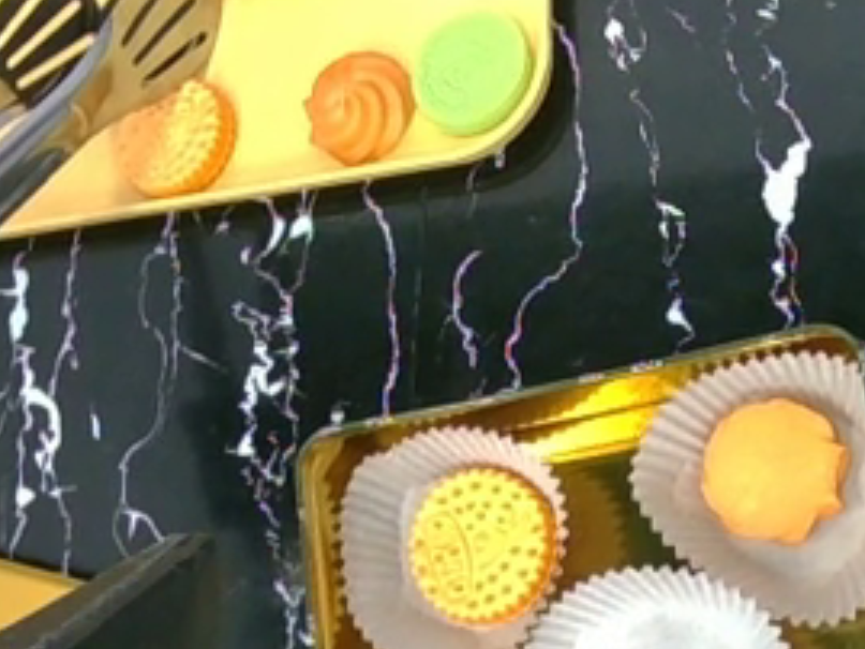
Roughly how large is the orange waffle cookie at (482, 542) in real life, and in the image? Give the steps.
Actual span ≈ 4.8 cm
Opposite edges: (482, 467), (482, 624)
Apparent span = 624 - 467 = 157 px
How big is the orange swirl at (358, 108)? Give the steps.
Actual span ≈ 3.9 cm
Opposite edges: (337, 160), (381, 56)
Apparent span = √((381 - 337)² + (160 - 56)²) = 113 px
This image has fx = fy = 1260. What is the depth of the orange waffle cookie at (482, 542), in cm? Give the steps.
Distance from the camera = focal length × actual span / apparent span = 1260 × 4.8 / 157 = 38.5 cm
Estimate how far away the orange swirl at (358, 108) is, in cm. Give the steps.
Distance from the camera = focal length × actual span / apparent span = 1260 × 3.9 / 113 = 43.5 cm
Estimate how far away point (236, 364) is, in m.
0.452
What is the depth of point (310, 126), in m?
0.458
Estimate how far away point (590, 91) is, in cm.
42.8
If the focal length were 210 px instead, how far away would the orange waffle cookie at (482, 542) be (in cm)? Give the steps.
Distance from the camera = focal length × actual span / apparent span = 210 × 4.8 / 157 = 6.4 cm
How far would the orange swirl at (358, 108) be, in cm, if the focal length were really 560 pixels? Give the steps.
Distance from the camera = focal length × actual span / apparent span = 560 × 3.9 / 113 = 19.3 cm
